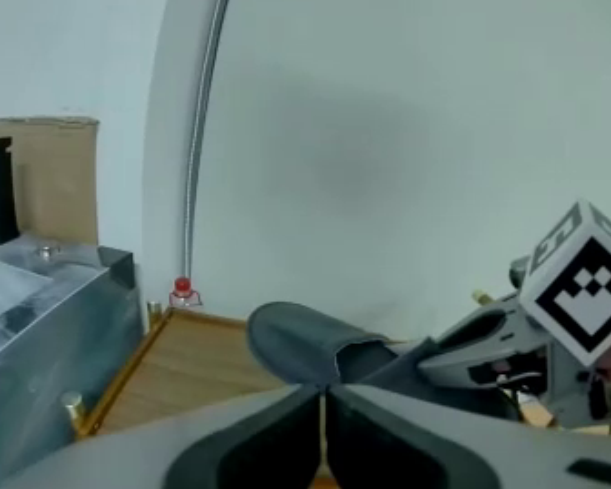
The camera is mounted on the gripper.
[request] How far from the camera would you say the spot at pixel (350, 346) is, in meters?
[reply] around 0.269 m
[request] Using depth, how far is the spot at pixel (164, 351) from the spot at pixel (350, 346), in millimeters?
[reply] around 313 mm
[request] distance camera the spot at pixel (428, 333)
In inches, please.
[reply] around 28.8 in
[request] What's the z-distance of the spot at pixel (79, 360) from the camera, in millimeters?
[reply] around 283 mm
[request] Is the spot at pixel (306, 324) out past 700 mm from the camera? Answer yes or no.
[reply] no
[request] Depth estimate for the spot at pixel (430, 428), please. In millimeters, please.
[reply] around 65 mm
